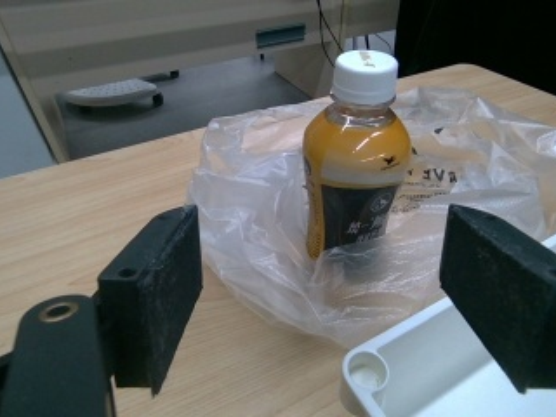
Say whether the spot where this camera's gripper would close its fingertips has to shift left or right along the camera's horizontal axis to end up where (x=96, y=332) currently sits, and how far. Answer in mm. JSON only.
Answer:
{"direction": "left", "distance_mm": 40}

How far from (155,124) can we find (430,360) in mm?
1734

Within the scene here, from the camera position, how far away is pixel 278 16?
56.39 inches

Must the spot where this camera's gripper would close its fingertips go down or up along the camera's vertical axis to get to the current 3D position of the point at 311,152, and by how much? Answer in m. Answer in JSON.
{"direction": "up", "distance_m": 0.036}

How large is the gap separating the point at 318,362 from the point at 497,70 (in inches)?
59.41

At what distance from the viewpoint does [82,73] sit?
4.105ft

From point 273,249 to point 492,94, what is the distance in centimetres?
48.5

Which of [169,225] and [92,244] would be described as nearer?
[169,225]

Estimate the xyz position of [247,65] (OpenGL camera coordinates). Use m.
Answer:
(-0.183, 0.868, -2.271)

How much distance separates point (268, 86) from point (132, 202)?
180.0cm

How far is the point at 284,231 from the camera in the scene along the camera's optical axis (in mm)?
229

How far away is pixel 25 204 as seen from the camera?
1.183 ft

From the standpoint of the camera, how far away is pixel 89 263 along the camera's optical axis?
11.90 inches

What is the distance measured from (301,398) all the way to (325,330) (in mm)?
78

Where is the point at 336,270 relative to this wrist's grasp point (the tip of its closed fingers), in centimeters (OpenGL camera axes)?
(1.8, -2.5, -7.9)

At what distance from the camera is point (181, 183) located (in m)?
0.383

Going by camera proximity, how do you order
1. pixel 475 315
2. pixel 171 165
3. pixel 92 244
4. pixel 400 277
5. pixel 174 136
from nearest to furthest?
1. pixel 475 315
2. pixel 400 277
3. pixel 92 244
4. pixel 171 165
5. pixel 174 136

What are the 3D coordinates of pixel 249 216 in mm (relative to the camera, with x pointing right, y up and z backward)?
(-17, -5, -227)

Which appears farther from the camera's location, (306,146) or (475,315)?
(306,146)

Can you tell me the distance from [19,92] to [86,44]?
0.257 m

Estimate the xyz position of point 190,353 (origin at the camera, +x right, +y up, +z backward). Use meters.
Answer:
(-0.057, -0.094, -0.243)

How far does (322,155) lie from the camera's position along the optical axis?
193mm

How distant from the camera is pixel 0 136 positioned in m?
1.209

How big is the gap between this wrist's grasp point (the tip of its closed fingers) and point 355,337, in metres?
0.080

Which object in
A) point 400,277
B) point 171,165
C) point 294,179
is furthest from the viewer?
point 171,165

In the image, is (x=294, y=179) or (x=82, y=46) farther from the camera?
(x=82, y=46)

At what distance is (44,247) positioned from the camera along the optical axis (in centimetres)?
31.6
